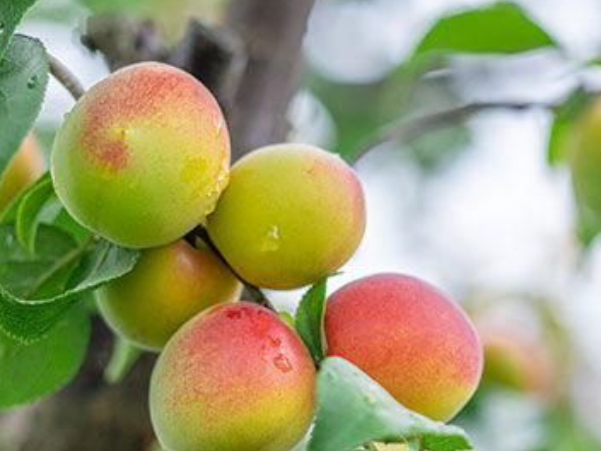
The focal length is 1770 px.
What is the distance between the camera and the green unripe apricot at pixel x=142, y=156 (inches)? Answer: Estimated at 16.3 in.
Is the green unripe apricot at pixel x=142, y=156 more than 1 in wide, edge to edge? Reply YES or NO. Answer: YES
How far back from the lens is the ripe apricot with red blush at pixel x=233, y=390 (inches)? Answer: That's 16.0 in.
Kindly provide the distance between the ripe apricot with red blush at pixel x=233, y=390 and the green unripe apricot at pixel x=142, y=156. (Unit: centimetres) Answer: Roughly 5.9 cm.
